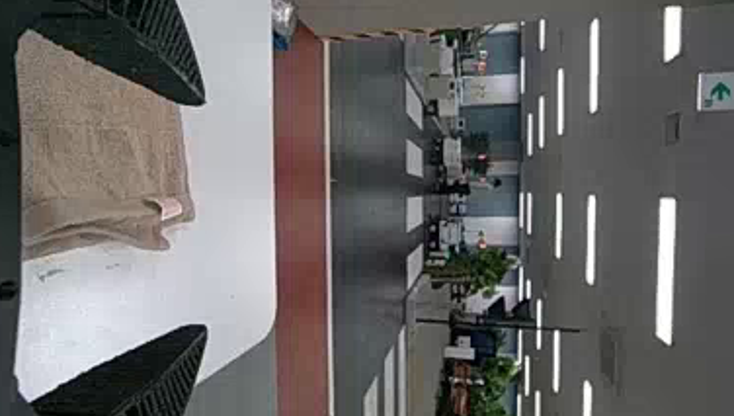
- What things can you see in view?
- I can see a brown cloth on a white table, two black gripper fingers, green plants, ceiling lights and a green-and-white sign.
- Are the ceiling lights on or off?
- The ceiling lights are on.
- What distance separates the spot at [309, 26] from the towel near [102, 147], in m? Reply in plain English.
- 2.7 m
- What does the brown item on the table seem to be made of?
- Soft, fuzzy fabric
